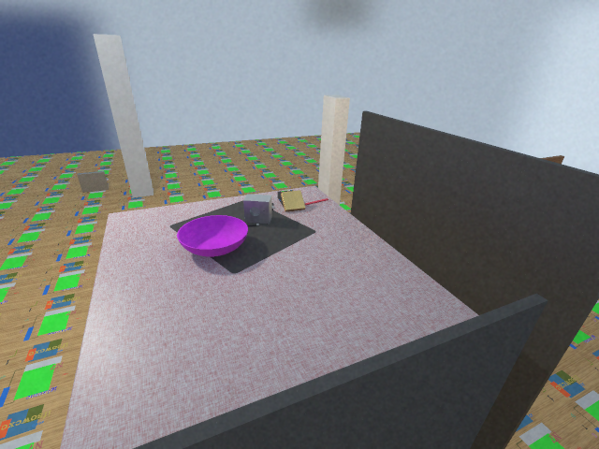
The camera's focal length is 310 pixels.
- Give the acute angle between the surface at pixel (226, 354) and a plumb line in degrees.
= 90
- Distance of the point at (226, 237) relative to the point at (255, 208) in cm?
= 14
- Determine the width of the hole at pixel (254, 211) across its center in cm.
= 3
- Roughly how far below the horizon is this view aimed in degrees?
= 28
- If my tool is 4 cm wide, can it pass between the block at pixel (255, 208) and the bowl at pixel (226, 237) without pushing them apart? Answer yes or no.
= yes
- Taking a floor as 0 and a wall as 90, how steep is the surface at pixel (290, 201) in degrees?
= 37
